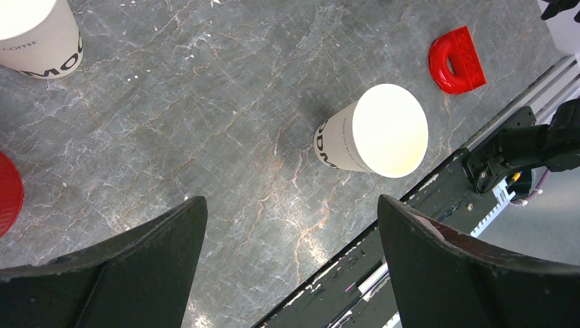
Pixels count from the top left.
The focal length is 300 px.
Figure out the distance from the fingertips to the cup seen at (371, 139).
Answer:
14.6 cm
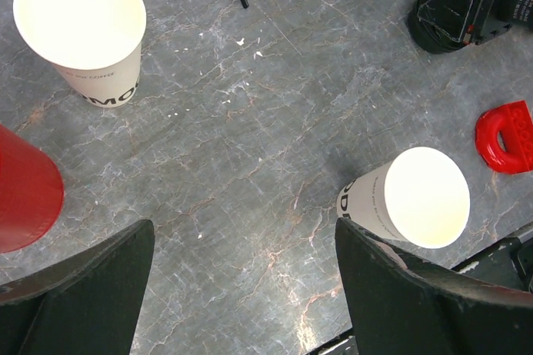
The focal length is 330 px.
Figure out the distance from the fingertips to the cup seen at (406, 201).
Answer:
19.2 cm
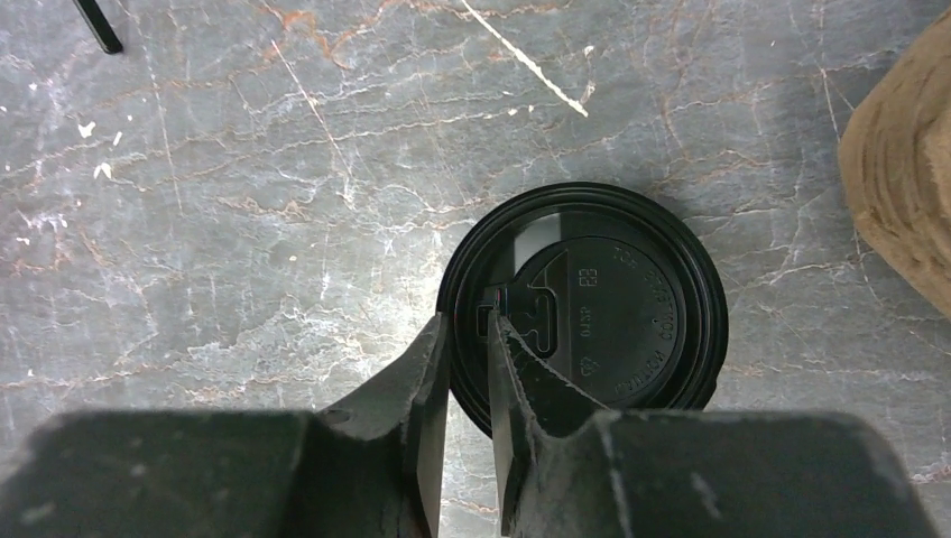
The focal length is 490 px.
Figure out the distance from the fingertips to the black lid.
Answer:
4.8 cm
